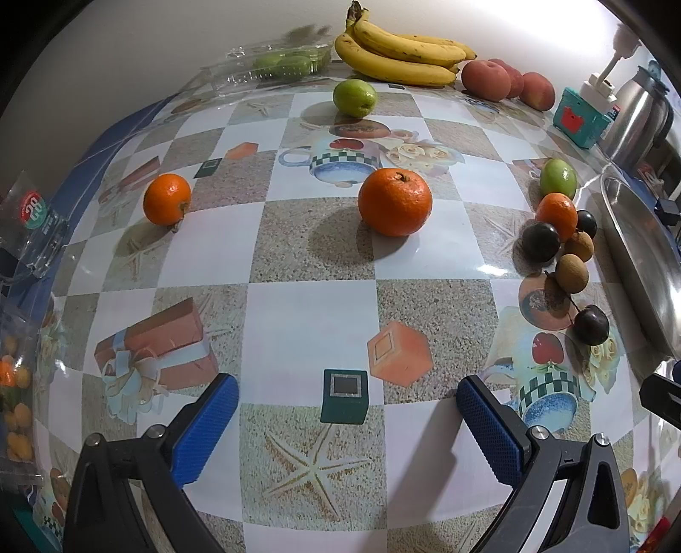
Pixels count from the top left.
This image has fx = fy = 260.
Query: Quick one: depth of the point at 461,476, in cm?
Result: 9.2 cm.
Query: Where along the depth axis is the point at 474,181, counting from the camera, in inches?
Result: 6.7 in.
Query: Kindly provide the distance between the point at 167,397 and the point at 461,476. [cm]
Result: Around 15.1 cm, point to point.
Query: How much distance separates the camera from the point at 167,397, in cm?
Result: The camera is 10.7 cm from the point at 167,397.
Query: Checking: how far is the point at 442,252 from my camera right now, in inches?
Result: Around 5.6 in.
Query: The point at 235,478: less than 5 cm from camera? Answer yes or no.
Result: no
